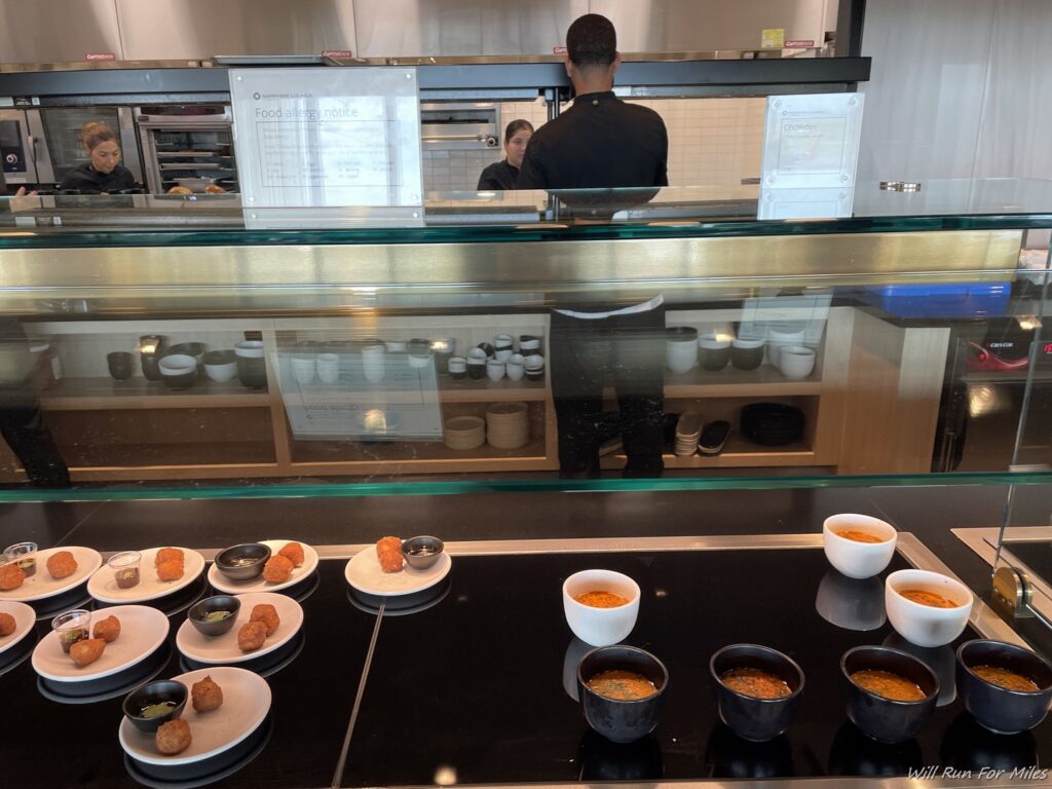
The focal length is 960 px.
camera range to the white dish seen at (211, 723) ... 934mm
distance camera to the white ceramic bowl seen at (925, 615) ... 1017mm
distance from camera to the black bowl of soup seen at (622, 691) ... 946mm
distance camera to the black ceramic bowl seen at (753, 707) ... 894mm
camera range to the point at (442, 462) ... 998mm
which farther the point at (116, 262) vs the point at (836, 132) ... The point at (116, 262)
